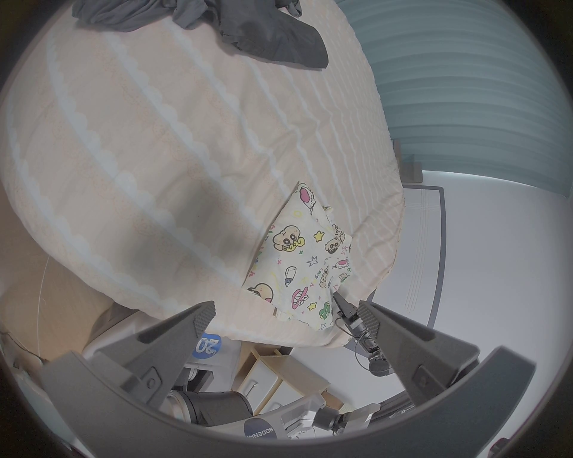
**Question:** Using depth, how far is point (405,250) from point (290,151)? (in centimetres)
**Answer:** Roughly 113.9 centimetres in a straight line.

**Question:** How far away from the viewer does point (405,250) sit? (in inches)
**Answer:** Approximately 37.1 inches.

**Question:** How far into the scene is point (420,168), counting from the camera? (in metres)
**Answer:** 1.212 metres or so.

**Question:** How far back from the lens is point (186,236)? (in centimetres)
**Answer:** That's 15.0 centimetres.

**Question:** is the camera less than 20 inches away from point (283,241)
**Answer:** Yes.

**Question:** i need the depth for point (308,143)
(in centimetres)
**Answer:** About 27.3 centimetres.

